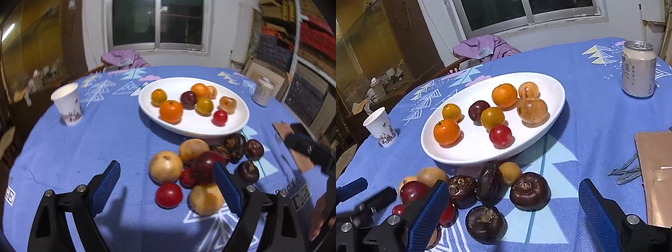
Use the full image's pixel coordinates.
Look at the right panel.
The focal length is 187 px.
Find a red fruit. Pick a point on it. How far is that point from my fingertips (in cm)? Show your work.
Where the fingertips would meet: pixel (516, 182), depth ≈ 12.9 cm
Red fruit: pixel (500, 135), depth ≈ 25.0 cm
Forward = object depth − fingertip depth = 25.0 − 12.9 = 12.1 cm
Right of the fingertips ≈ -2.0 cm
Down from the fingertips ≈ -3.1 cm
Straight-line distance = √(forward² + right² + down²) = √(12.1² + (-2.0)² + (-3.1)²) = 12.6 cm
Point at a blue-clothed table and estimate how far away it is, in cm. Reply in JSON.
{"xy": [589, 119], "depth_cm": 27.0}
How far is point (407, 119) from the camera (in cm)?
48.2
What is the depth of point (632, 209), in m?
0.15
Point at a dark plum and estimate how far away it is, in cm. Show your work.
Location: (478, 111)
Edge pixels: (473, 121), (483, 100)
Apparent span = √((483 − 473)² + (121 − 100)²) = 23 px
Physical span ≈ 4.0 cm
Depth = focal length × physical span / apparent span = 187 × 4.0 / 23 = 32.5 cm
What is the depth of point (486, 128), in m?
0.29
